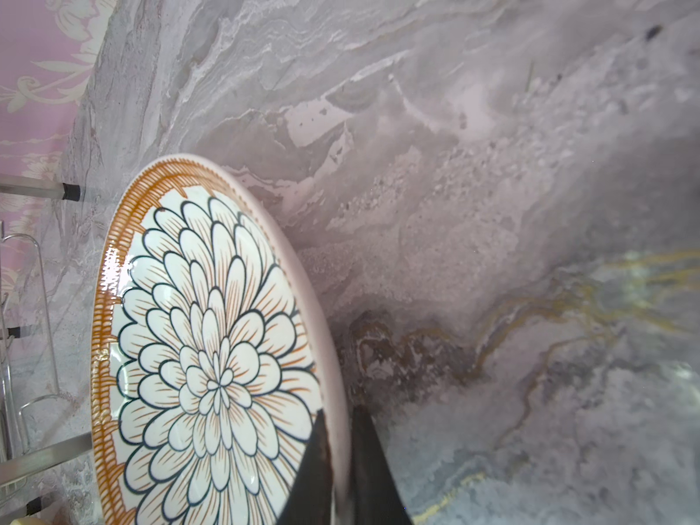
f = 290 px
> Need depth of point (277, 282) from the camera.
5.2 in.
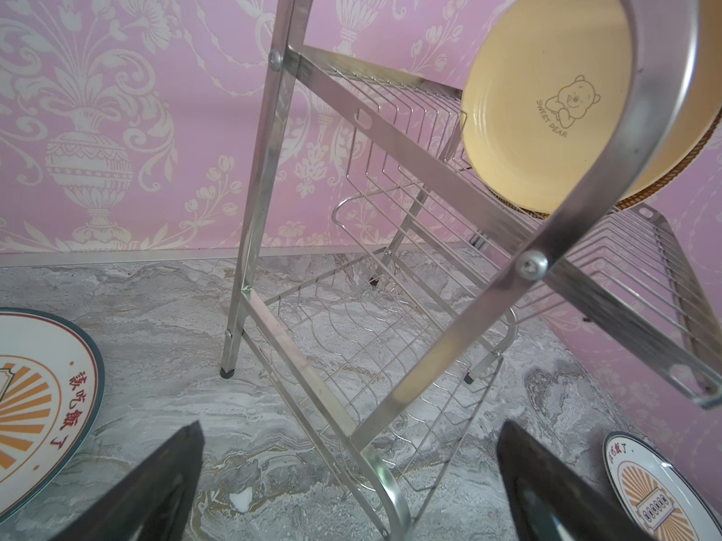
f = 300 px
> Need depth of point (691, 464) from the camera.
24.3 in.
